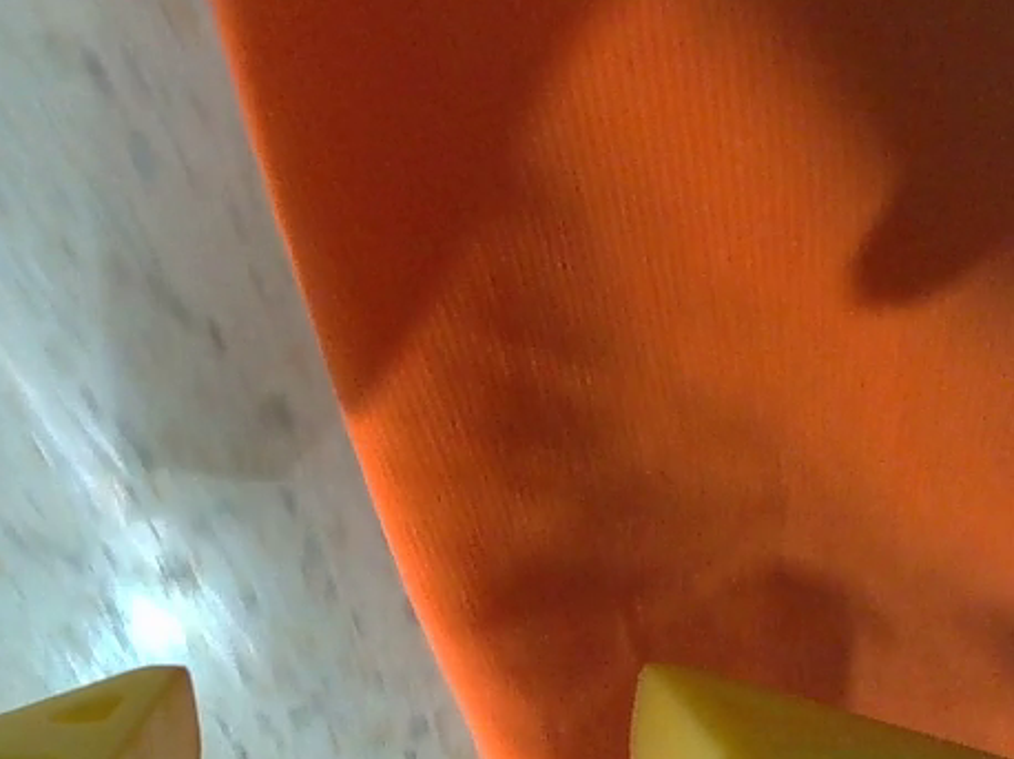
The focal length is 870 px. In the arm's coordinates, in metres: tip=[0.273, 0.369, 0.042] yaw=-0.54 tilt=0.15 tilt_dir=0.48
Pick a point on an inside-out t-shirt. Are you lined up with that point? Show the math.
Inside-out t-shirt: pixel (687, 290)
Where the gripper would land: (400, 599)
Gap right in the picture ≈ 0.035 m
Gap up in the picture ≈ 0.039 m
Picture right, in the arm's axes = (cos(yaw), sin(yaw)) = (cos(-0.54), sin(-0.54)) = (0.858, -0.514)
Picture up, in the arm's axes = (-sin(yaw), cos(yaw)) = (0.514, 0.858)
Move = gap right × picture right + gap up × picture up = 0.035 × (0.858, -0.514) + 0.039 × (0.514, 0.858) = (0.050, 0.015) m
New position = tip + move = (0.273, 0.369) + (0.050, 0.015) = (0.323, 0.384) m
Length of the move = √(0.050² + 0.015²) = 0.052 m
Lined up (within 0.02 m)? 0.052 ≥ 0.02, so no
